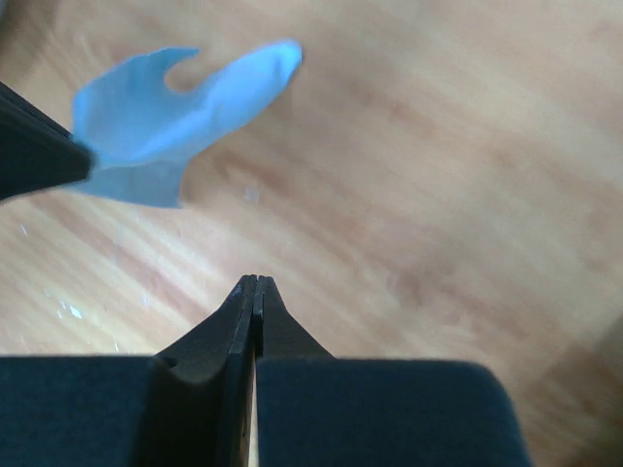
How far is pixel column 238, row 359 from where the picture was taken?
around 8 cm
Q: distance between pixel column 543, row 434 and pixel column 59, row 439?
around 29 cm
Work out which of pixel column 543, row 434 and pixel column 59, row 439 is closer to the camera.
pixel column 59, row 439
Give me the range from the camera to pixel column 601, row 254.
around 24 cm
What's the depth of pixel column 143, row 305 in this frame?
around 27 cm
